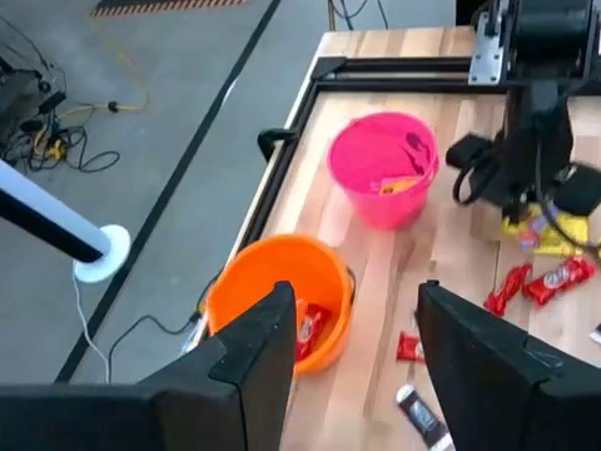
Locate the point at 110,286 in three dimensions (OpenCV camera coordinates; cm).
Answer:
(-84.2, 27.1, 184.1)

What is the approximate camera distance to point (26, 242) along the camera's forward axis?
217.3 cm

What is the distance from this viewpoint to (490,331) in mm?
74

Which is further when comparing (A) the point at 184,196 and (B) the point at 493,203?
(A) the point at 184,196

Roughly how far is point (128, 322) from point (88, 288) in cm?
31.8

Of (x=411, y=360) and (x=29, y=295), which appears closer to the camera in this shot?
(x=411, y=360)

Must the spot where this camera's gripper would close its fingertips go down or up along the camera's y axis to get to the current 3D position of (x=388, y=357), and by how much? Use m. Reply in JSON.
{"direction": "down", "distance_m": 0.150}

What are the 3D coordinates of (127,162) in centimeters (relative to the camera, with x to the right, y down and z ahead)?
(-94.2, -34.4, 225.8)

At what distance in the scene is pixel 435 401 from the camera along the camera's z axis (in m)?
0.473

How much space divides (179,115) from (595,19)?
2223 millimetres

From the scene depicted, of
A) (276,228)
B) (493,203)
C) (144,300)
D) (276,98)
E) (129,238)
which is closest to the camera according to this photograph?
(493,203)

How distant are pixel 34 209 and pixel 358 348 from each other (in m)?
1.467

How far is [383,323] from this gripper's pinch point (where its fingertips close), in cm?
45.5

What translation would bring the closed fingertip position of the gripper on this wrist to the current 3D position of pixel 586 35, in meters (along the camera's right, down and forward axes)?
(0.248, -0.195, 0.250)

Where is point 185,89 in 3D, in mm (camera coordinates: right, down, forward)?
(-674, -802, 2435)

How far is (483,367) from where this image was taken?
0.069 metres

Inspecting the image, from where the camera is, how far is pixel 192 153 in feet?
6.988

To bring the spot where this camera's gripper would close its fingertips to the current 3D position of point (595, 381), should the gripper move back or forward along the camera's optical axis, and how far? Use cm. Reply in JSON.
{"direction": "back", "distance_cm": 5.3}

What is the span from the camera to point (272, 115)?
2086 mm

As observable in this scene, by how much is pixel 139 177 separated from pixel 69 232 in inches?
22.10

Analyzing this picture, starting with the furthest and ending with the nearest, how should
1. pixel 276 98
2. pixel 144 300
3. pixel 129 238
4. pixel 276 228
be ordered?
pixel 276 98 > pixel 129 238 > pixel 144 300 > pixel 276 228

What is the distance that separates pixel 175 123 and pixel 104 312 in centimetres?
109.0

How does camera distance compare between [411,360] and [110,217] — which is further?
[110,217]

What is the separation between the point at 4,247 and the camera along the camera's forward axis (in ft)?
7.233

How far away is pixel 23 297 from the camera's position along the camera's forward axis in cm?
197.6

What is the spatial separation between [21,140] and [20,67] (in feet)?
2.721

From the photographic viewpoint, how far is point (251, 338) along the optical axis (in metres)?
0.073
